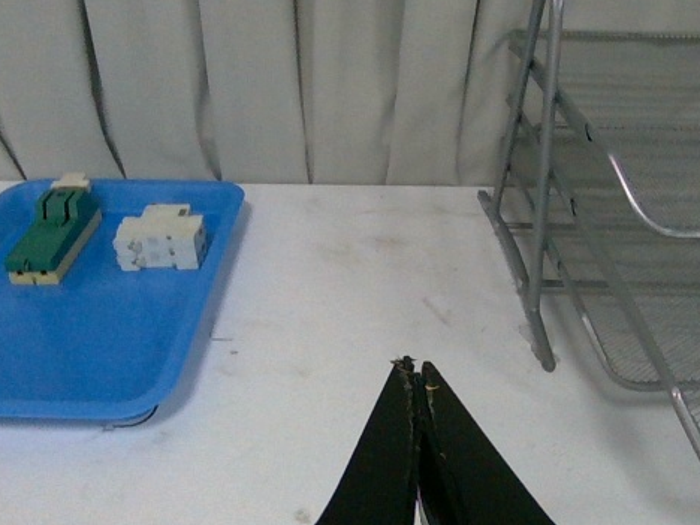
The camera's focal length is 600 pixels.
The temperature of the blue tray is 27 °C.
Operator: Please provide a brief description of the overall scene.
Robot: A blue tray holding a green and cream component and a white component rests on the left side of a white surface. A grey metal rack with mesh shelves stands on the right, and a pale pleated curtain hangs in the background. Dark, pointed gripper fingers extend into view from the bottom edge.
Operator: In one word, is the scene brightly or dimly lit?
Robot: Brightly
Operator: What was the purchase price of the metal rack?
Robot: The photo cannot show that.
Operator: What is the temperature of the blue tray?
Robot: 27 °C
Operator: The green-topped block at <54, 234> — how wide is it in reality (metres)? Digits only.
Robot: 0.056
